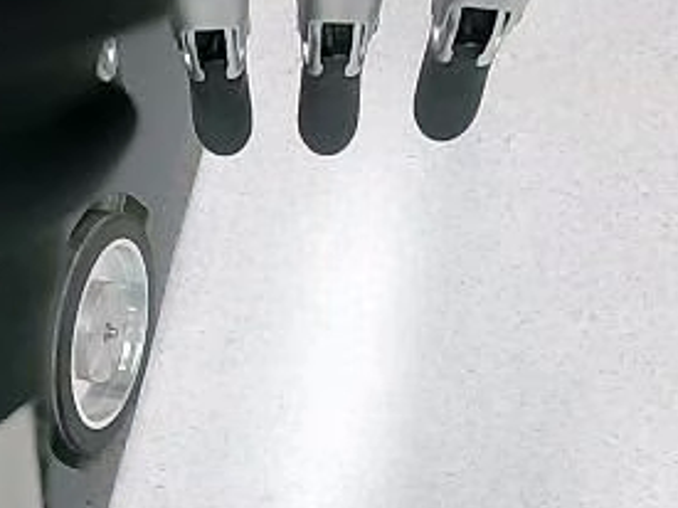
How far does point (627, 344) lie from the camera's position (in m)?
0.665

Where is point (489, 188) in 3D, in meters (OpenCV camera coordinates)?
(0.129, -0.055, 0.722)

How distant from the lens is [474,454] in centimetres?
62.4

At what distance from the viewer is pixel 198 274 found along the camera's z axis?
0.684 m

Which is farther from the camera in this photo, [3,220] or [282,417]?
[282,417]

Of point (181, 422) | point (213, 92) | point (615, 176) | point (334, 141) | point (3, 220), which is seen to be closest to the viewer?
point (3, 220)

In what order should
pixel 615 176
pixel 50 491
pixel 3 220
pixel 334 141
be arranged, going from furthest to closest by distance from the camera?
pixel 615 176, pixel 50 491, pixel 334 141, pixel 3 220

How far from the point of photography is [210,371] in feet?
2.123

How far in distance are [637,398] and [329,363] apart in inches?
9.51

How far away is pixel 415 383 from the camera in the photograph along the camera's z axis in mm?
647

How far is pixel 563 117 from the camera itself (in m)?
0.753

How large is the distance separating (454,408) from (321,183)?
234 mm

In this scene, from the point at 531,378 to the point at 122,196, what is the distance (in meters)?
0.356

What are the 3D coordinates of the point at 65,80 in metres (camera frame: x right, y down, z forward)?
(-0.022, -0.014, 0.062)

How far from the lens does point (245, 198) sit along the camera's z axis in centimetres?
71.7

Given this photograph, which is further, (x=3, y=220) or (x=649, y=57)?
(x=649, y=57)

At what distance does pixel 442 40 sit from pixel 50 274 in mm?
108

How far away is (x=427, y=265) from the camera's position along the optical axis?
0.690 m

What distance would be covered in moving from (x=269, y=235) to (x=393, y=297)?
123 mm

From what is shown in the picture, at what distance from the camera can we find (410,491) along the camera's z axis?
0.610 m

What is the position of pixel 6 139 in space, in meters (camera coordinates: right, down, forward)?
(-0.026, -0.009, 0.060)

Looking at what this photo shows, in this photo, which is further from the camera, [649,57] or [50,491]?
[649,57]

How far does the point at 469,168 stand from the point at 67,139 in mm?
683
